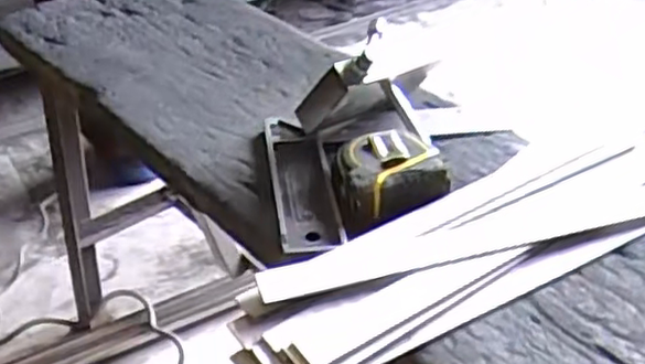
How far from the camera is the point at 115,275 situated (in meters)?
1.105

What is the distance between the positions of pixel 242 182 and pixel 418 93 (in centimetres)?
19.0

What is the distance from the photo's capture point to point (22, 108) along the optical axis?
4.846ft

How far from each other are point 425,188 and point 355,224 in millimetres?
57

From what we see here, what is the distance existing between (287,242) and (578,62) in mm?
1267

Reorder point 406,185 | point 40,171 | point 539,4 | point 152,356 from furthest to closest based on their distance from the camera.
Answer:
point 539,4 > point 40,171 > point 152,356 > point 406,185

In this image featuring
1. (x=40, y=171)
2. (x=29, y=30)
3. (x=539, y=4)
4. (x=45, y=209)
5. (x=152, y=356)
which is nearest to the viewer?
(x=29, y=30)

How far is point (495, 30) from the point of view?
1.691m

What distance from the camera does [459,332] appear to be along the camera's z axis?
469 mm

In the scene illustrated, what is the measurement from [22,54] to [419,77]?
18.96 inches

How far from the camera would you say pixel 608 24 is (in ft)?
5.511

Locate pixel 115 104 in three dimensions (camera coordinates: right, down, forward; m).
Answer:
(-0.197, -0.074, 0.714)

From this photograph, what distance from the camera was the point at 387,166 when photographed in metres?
0.551

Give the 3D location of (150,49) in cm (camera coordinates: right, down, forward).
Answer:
(-18.6, -14.4, 81.3)

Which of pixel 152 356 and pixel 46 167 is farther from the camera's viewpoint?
pixel 46 167

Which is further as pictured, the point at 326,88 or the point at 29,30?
the point at 29,30

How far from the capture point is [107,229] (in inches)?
38.64

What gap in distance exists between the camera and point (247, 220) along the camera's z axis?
0.564 metres

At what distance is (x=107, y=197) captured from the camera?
1295 millimetres

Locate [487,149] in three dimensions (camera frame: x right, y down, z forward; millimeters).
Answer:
(137, -27, 627)

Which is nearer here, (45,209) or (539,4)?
(45,209)

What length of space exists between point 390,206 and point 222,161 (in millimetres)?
164

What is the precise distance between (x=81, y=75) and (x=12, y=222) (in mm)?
506
